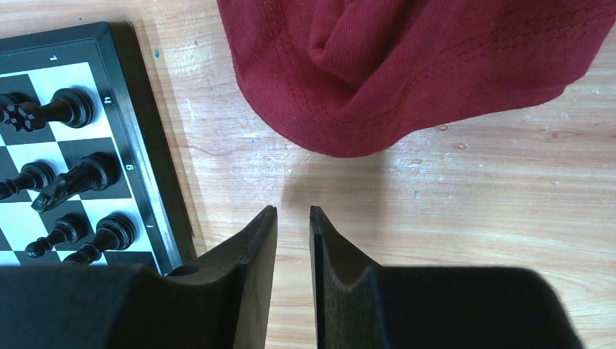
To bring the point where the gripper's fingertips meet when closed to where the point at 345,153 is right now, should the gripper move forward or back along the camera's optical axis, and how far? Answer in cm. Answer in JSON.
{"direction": "back", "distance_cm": 3.7}

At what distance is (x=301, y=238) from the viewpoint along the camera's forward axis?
0.544ft

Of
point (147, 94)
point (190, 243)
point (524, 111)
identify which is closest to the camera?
point (524, 111)

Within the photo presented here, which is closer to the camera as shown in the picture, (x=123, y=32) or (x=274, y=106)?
(x=274, y=106)

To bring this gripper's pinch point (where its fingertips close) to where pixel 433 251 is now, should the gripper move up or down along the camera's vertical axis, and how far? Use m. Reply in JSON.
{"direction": "down", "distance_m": 0.020}

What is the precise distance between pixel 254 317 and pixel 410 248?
0.10 metres

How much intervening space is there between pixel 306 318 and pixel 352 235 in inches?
2.63

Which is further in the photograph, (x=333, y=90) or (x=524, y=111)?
(x=524, y=111)

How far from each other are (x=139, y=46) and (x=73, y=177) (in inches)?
2.54

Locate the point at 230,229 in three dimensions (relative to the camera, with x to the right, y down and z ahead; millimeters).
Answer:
(-41, 31, 172)

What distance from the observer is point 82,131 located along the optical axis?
0.14m

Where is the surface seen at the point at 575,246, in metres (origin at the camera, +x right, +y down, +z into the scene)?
(0.123, 0.034, 0.141)

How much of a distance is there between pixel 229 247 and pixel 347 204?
0.07 m

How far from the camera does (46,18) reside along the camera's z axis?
144mm

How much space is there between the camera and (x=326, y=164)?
0.15 m

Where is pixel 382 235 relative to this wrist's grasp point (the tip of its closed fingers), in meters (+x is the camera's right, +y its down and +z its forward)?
(0.045, 0.012, 0.007)

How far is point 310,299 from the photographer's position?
7.12 inches

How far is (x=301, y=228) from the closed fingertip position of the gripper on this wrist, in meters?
0.02

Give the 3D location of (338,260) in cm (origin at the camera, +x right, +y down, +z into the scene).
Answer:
(0.9, 2.3, 8.1)

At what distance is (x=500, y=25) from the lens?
10.7cm

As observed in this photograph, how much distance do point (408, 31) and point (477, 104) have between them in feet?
0.19

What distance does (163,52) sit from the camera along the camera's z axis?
0.462 ft

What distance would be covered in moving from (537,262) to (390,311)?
6.23 inches

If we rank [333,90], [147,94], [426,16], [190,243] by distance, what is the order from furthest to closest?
[190,243] → [147,94] → [333,90] → [426,16]

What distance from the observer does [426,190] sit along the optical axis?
0.14m

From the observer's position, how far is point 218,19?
131mm

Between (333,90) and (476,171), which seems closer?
(333,90)
